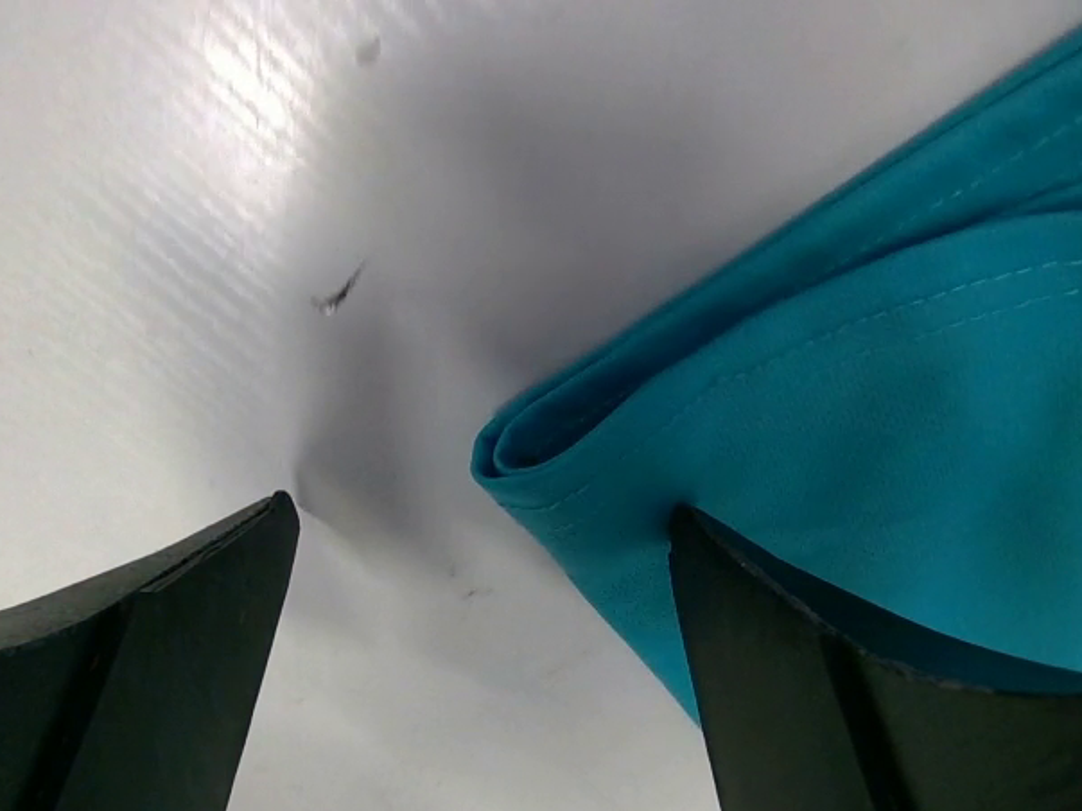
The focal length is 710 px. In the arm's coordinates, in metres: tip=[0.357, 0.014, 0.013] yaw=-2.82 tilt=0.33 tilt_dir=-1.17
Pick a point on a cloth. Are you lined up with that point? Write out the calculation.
Cloth: pixel (863, 395)
Where the gripper would land: (482, 500)
Error right in the image ≈ 0.072 m
Error up in the image ≈ 0.032 m
Image right, in the arm's axes = (cos(yaw), sin(yaw)) = (cos(-2.82), sin(-2.82)) = (-0.949, -0.316)
Image up, in the arm's axes = (-sin(yaw), cos(yaw)) = (0.316, -0.949)
Move = error right × image right + error up × image up = 0.072 × (-0.949, -0.316) + 0.032 × (0.316, -0.949) = (-0.058, -0.053) m
New position = tip + move = (0.357, 0.014) + (-0.058, -0.053) = (0.299, -0.039) m
Distance to move = √((-0.058)² + (-0.053)²) = 0.079 m
Lined up (within 0.02 m)? 0.079 ≥ 0.02, so no
